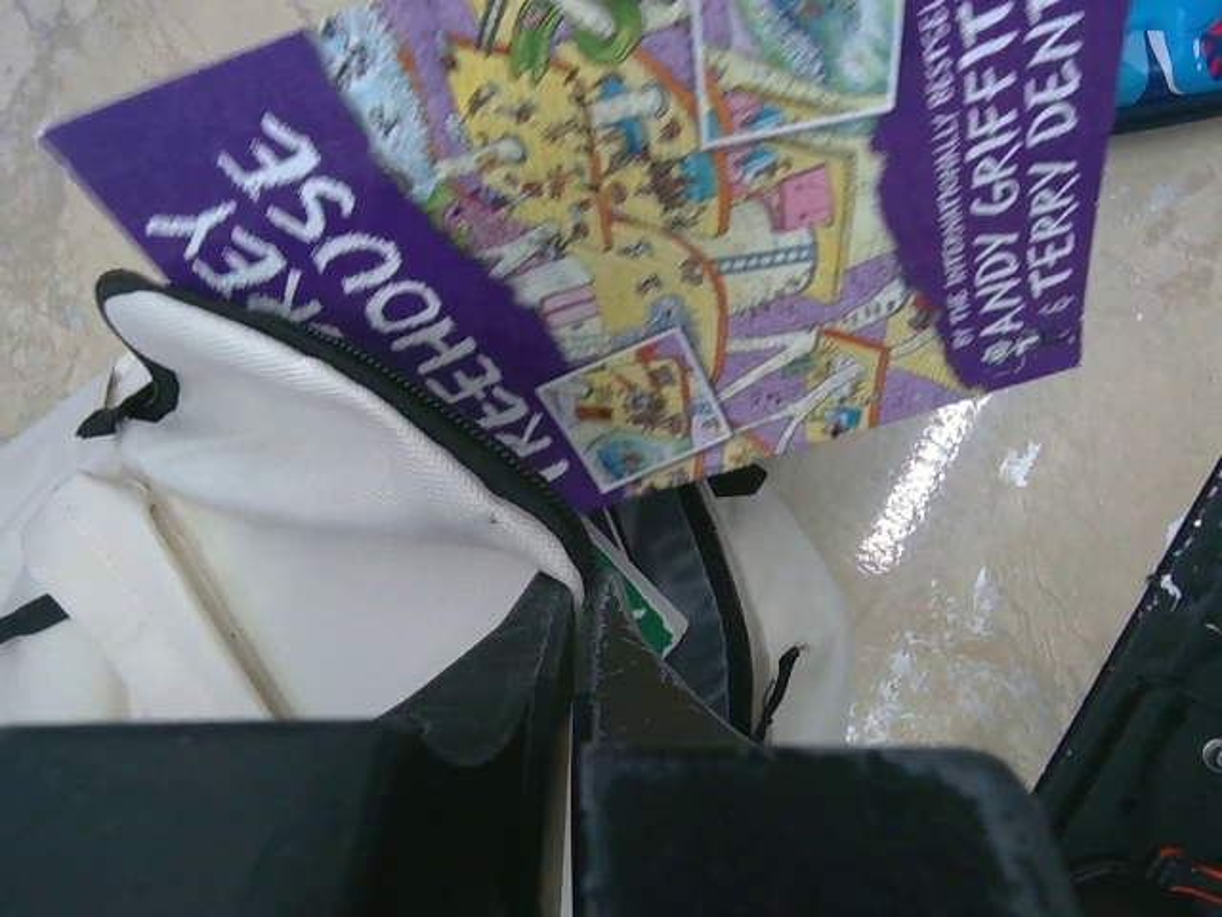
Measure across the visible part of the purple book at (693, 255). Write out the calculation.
Physical size ≈ 19.6 cm
Edge pixels: (149, 255), (1087, 255)
Size in pixels = 1087 − 149 = 938 px
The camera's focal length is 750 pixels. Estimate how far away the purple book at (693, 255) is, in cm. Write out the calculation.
Distance = focal length × physical size / size in pixels = 750 × 19.6 / 938 = 15.7 cm
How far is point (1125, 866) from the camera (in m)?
0.29
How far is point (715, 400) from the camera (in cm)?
18.4
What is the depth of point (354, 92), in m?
0.13
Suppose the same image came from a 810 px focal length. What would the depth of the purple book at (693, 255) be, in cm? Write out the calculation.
Distance = focal length × physical size / size in pixels = 810 × 19.6 / 938 = 16.9 cm
